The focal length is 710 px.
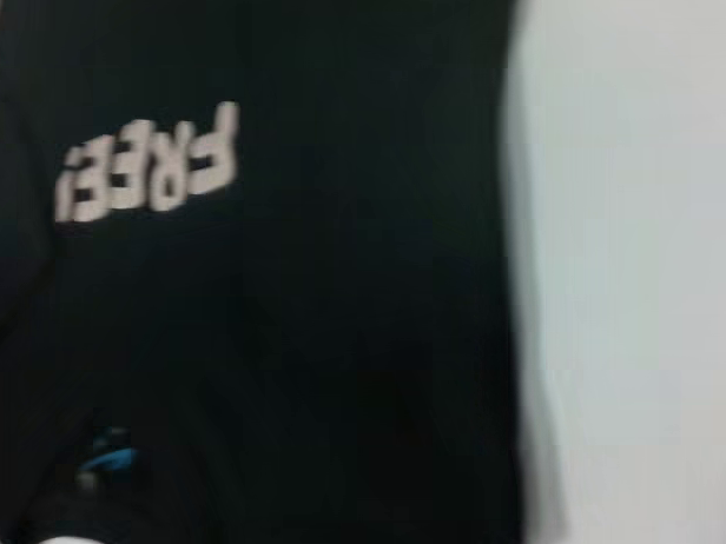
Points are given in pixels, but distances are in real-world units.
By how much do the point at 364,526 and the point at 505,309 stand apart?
0.335 feet

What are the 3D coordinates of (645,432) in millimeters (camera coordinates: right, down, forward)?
(86, 49, 219)

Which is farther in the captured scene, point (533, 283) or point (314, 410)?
point (314, 410)

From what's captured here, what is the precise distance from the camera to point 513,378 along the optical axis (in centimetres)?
25.1

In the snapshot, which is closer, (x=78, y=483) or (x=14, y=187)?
(x=78, y=483)

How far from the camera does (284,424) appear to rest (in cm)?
31.6

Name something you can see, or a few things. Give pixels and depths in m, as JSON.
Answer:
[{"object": "table", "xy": [640, 287], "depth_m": 0.227}, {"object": "shirt", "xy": [334, 347], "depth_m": 0.306}]

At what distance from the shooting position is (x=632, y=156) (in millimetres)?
236

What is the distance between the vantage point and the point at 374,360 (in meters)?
0.291

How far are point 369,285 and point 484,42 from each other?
10.7cm

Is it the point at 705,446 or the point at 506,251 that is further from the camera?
the point at 506,251

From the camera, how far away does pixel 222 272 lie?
0.363 meters

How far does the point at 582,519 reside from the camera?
0.227 m

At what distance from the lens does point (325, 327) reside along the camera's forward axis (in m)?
0.311

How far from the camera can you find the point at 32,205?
20.08 inches

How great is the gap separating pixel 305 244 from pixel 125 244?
150 mm

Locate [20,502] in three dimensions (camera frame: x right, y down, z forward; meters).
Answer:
(-0.210, 0.142, 0.442)

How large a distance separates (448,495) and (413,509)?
0.017 metres
